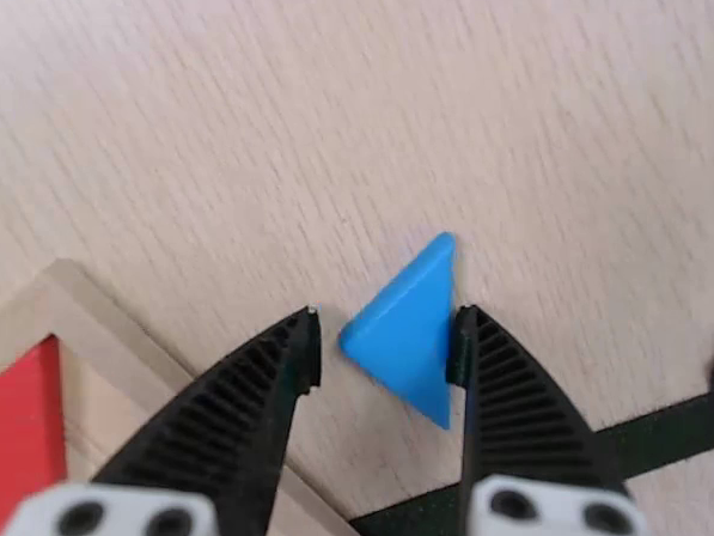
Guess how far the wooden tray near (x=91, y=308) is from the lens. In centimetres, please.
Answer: 12.0 centimetres
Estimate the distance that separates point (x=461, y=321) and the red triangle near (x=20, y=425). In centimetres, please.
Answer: 10.3 centimetres
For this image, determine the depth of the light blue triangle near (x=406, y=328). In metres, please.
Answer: 0.125 metres
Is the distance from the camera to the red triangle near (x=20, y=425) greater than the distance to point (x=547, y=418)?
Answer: yes
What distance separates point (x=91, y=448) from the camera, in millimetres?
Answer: 134 millimetres
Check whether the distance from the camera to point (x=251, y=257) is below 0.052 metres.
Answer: no
